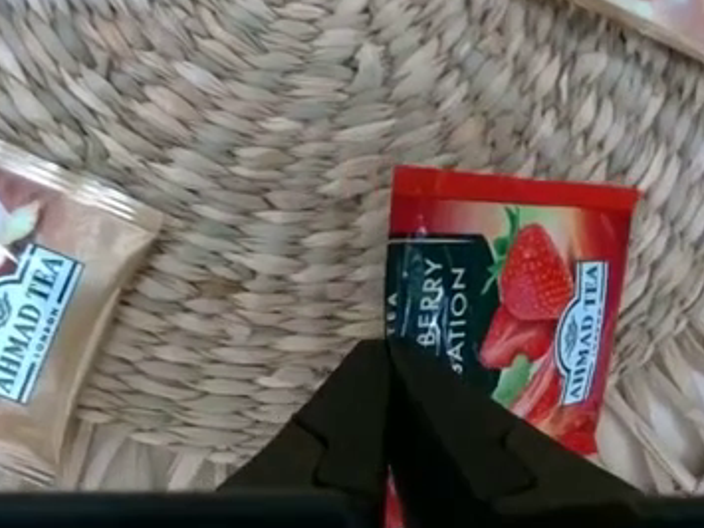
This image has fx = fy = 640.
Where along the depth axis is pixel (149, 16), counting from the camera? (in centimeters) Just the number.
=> 12.8
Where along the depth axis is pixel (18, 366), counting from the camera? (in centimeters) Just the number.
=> 13.0
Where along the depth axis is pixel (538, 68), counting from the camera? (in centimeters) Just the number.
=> 14.3
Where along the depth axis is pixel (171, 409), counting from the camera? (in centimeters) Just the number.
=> 14.2
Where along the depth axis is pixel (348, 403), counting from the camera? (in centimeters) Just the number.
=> 7.9
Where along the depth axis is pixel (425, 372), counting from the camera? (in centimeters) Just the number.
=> 9.1
